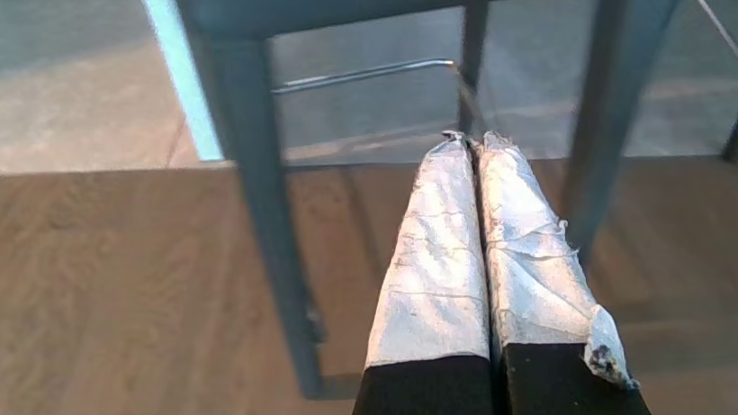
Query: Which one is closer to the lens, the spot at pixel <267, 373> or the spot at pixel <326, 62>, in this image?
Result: Measured from the camera, the closer of the spot at pixel <267, 373> and the spot at pixel <326, 62> is the spot at pixel <267, 373>.
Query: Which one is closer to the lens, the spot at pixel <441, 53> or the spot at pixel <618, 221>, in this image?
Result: Measured from the camera, the closer of the spot at pixel <441, 53> and the spot at pixel <618, 221> is the spot at pixel <618, 221>.
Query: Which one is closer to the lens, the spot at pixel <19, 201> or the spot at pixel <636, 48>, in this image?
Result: Measured from the camera, the closer of the spot at pixel <19, 201> and the spot at pixel <636, 48> is the spot at pixel <636, 48>.
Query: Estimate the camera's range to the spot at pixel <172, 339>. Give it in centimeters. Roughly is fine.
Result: Relative to the camera, the spot at pixel <172, 339> sits at a depth of 82 cm.
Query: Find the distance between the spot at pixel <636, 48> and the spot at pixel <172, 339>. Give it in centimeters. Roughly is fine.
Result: Measured point to point, the spot at pixel <636, 48> and the spot at pixel <172, 339> are 68 cm apart.
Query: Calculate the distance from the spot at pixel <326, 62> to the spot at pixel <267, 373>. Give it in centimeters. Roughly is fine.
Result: The distance of the spot at pixel <326, 62> from the spot at pixel <267, 373> is about 68 cm.
